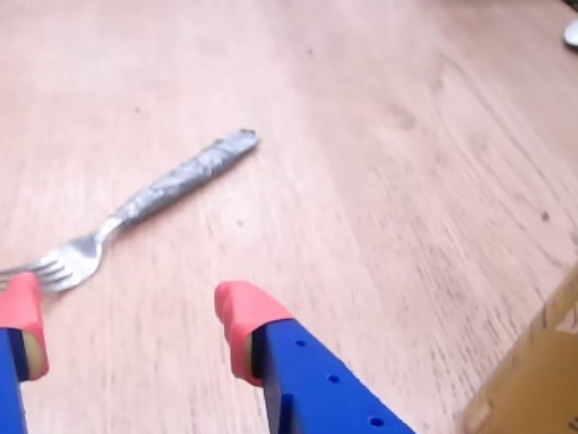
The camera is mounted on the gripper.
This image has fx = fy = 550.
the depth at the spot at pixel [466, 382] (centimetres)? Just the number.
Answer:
25.2
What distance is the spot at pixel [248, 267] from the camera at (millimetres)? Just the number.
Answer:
285
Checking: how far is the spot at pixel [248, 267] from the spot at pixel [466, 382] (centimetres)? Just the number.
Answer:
11.0
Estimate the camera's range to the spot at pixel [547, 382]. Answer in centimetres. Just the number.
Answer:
18.7
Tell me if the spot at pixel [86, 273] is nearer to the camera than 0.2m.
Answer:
no
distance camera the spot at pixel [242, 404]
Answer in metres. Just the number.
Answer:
0.223
